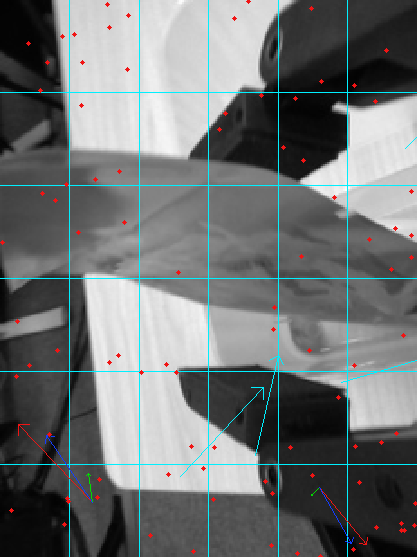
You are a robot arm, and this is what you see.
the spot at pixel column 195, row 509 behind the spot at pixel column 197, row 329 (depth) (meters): 0.677
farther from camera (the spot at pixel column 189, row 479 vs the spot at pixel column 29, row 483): spot at pixel column 29, row 483
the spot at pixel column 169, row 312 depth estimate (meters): 0.335
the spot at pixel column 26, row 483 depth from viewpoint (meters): 1.368
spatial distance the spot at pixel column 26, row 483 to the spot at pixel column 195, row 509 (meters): 0.767
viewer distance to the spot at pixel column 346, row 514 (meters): 0.053
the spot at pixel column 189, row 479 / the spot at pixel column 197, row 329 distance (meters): 0.126
